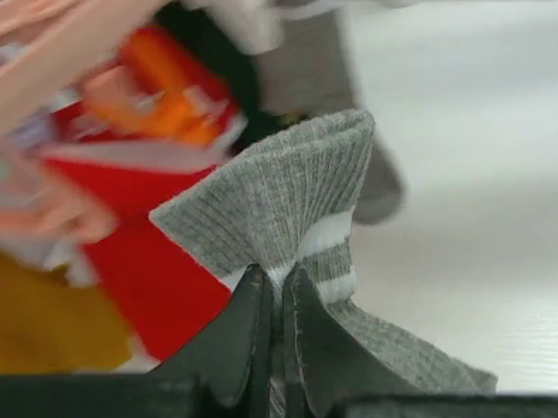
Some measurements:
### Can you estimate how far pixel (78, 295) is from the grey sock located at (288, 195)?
316 millimeters

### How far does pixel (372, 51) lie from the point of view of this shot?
654 millimeters

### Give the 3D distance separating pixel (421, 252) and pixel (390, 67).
244 millimeters

